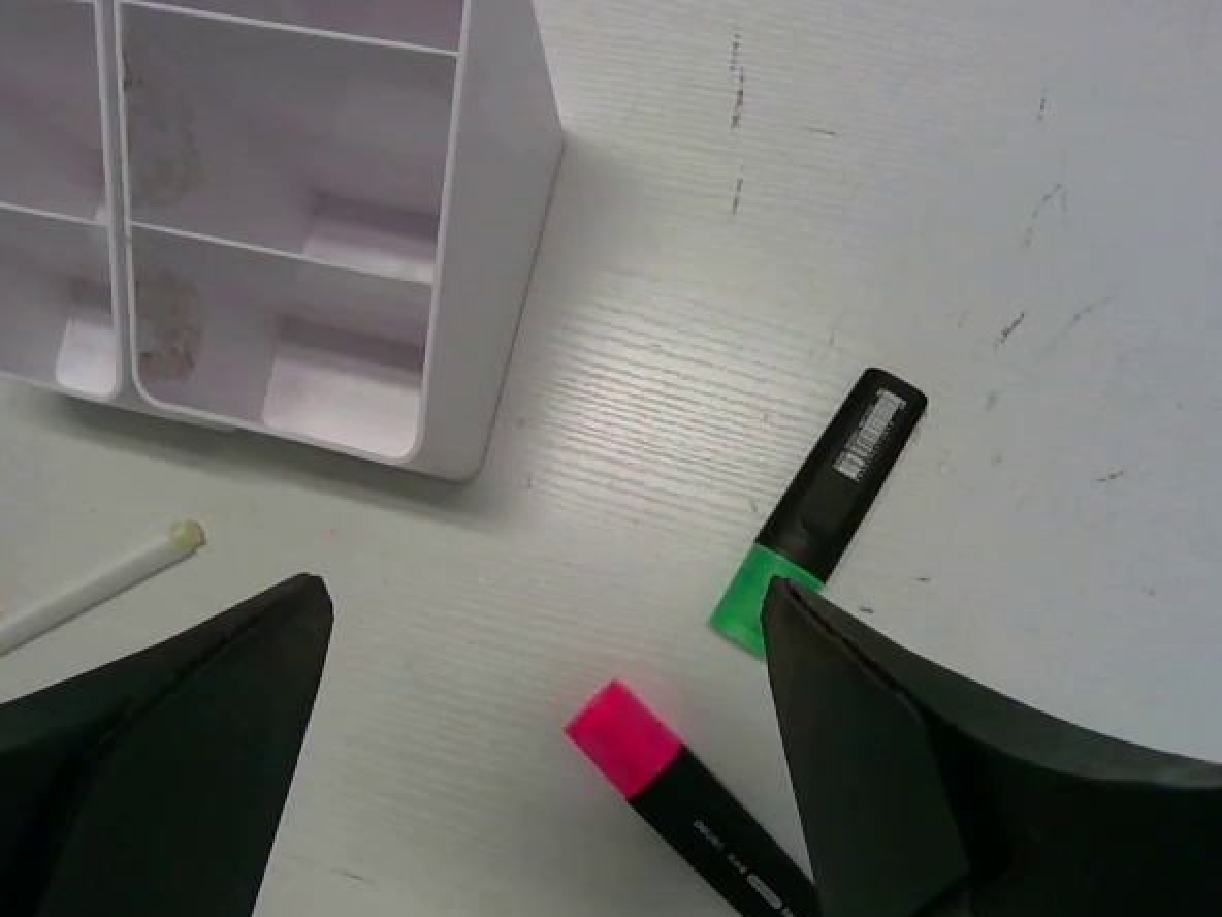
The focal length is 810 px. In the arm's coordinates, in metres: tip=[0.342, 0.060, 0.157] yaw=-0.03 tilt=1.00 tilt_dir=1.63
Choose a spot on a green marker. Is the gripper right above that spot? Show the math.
Green marker: pixel (824, 509)
Going straight down, the gripper lands at: (617, 595)
Offset right in the image: about 0.070 m
Offset up in the image: about 0.029 m
Image right, in the arm's axes = (cos(yaw), sin(yaw)) = (cos(-0.03), sin(-0.03)) = (1.000, -0.030)
Image up, in the arm's axes = (-sin(yaw), cos(yaw)) = (0.030, 1.000)
Move = offset right * image right + offset up * image up = 0.070 * (1.000, -0.030) + 0.029 * (0.030, 1.000) = (0.071, 0.027) m
New position = tip + move = (0.342, 0.060) + (0.071, 0.027) = (0.413, 0.087) m
Distance to move = sqrt(0.071^2 + 0.027^2) = 0.076 m
Lined up (within 0.02 m)? 0.076 >= 0.02, so no
